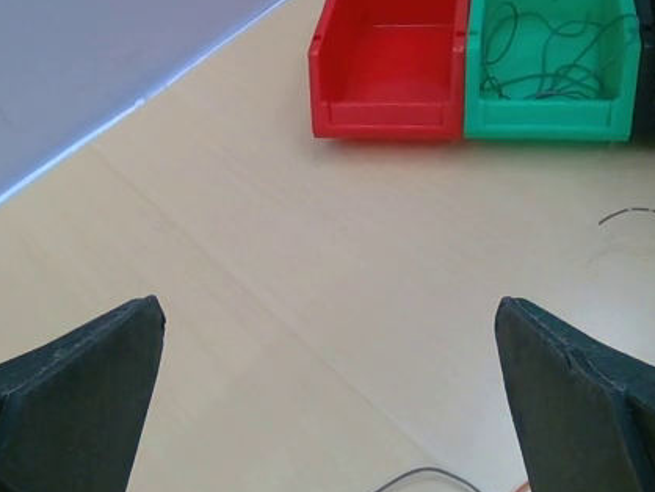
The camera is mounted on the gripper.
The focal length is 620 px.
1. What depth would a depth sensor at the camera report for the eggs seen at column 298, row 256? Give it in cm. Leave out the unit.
Eggs not found
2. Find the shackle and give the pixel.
Can't see any shackle
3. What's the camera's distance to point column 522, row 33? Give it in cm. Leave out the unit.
55.4
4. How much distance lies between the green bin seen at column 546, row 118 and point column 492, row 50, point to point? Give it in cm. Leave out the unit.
13.1
